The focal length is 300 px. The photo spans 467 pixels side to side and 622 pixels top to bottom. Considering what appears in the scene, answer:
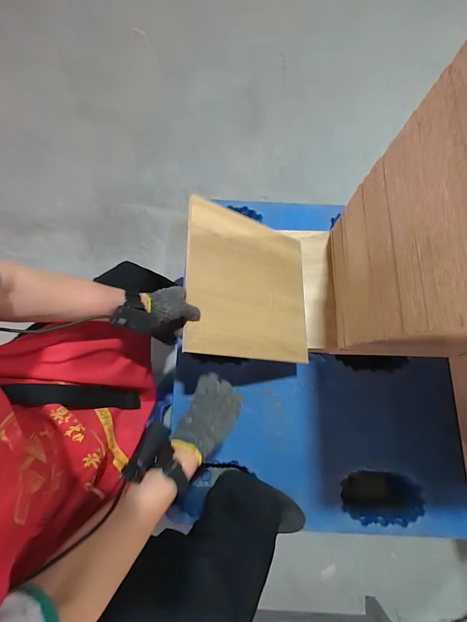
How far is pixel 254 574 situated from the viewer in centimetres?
52.9

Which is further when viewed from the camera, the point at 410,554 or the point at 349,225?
the point at 410,554

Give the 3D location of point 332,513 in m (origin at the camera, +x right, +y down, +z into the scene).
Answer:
(0.271, 0.550, 0.808)

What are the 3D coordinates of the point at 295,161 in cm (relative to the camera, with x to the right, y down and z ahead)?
(25.3, -60.6, 120.6)

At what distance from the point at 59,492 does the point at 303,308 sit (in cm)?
64.6

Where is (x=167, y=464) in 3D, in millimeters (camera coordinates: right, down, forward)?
(-93, 216, 417)

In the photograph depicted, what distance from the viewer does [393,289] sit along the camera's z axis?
22.82 inches

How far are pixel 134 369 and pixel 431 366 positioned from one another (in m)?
0.885

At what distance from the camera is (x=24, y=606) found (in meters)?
0.262

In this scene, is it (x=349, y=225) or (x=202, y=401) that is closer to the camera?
(x=202, y=401)

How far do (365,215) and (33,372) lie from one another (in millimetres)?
724

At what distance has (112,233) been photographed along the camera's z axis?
43.15 inches

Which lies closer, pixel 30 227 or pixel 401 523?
pixel 401 523

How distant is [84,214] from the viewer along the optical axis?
3.680 feet

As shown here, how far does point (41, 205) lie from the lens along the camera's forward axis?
3.787ft

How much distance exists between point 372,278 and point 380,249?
0.220ft

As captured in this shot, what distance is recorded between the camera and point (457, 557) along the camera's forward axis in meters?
0.885

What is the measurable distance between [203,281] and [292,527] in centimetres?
65.4

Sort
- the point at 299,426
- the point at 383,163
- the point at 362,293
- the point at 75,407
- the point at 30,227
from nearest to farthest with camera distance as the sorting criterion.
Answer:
1. the point at 75,407
2. the point at 383,163
3. the point at 362,293
4. the point at 299,426
5. the point at 30,227

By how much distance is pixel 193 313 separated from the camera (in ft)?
1.931

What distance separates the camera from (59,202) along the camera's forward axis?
1.143m

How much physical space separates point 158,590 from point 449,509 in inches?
32.46

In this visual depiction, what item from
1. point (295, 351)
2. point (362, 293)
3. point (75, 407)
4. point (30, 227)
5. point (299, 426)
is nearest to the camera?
point (75, 407)
